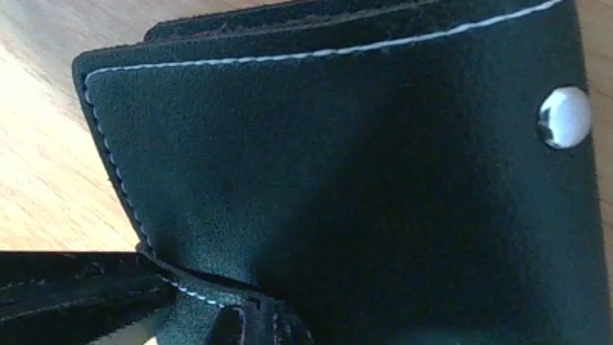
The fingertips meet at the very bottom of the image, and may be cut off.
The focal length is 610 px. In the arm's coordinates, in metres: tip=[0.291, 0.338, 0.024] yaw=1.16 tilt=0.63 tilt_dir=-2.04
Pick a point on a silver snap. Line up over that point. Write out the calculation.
Silver snap: pixel (564, 111)
Going straight down, the gripper lands at: (323, 273)
Offset right in the image ≈ 0.034 m
Offset up in the image ≈ 0.044 m
Image right, in the arm's axes = (cos(yaw), sin(yaw)) = (cos(1.16), sin(1.16)) = (0.399, 0.917)
Image up, in the arm's axes = (-sin(yaw), cos(yaw)) = (-0.917, 0.399)
Move = offset right × image right + offset up × image up = 0.034 × (0.399, 0.917) + 0.044 × (-0.917, 0.399) = (-0.027, 0.049) m
Target = tip + move = (0.291, 0.338) + (-0.027, 0.049) = (0.264, 0.387) m
Length of the move = √((-0.027)² + 0.049²) = 0.056 m
Lined up already (within 0.02 m)? 0.056 ≥ 0.02, so no
